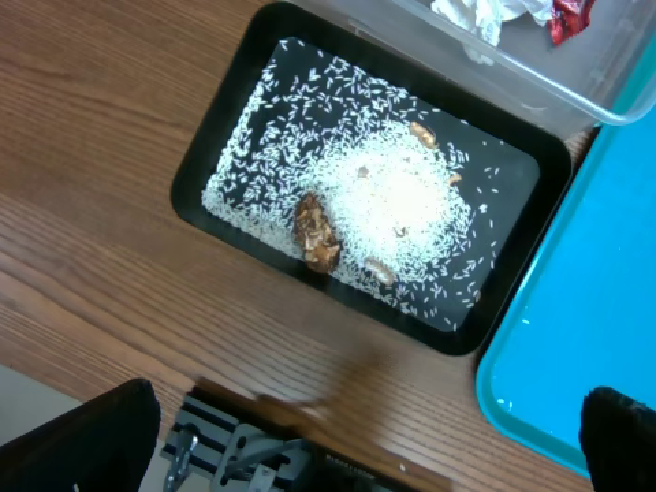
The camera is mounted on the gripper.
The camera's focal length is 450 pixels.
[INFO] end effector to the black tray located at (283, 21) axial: 325 millimetres.
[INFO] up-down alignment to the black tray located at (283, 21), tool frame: Up: 79 millimetres.
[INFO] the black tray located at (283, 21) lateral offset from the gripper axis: Left: 71 millimetres.
